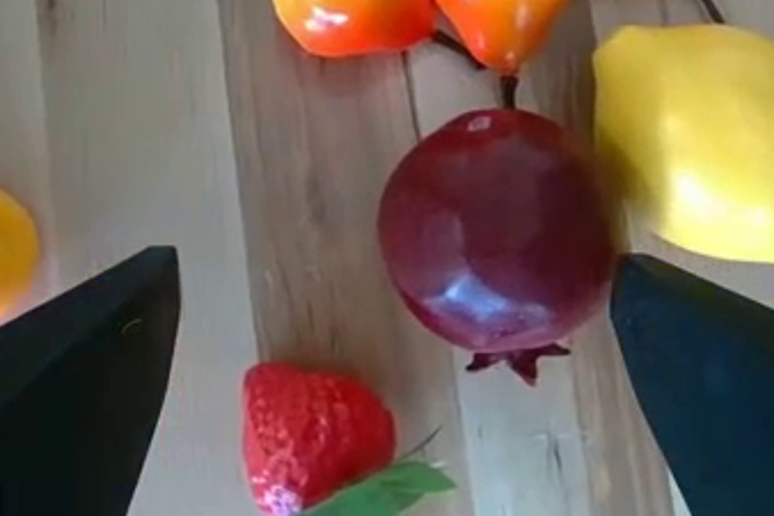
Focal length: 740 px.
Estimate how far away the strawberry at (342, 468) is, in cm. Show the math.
Actual span ≈ 3.8 cm
Edge pixels: (246, 468), (436, 468)
Span in pixels = 436 - 246 = 190 px
Depth = focal length * actual span / span in pixels = 740 * 3.8 / 190 = 14.8 cm
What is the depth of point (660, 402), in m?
0.09
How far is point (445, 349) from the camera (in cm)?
16.9
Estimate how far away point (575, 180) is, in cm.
13.4
